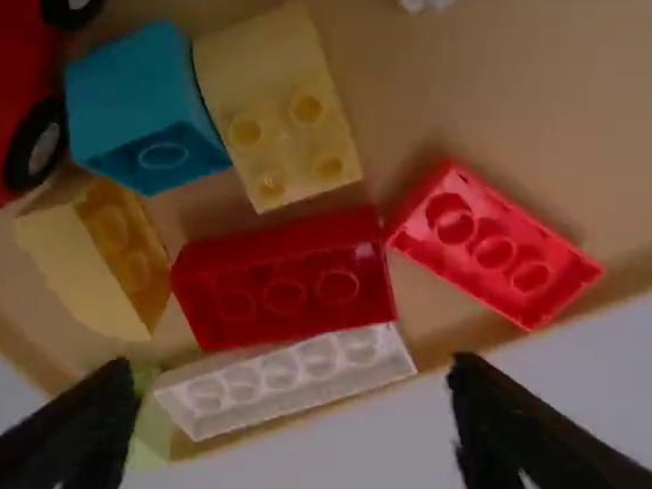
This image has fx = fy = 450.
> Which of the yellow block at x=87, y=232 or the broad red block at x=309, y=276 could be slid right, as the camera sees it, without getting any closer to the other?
the broad red block
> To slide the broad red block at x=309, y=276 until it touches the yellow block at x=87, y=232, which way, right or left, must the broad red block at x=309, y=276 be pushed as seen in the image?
left
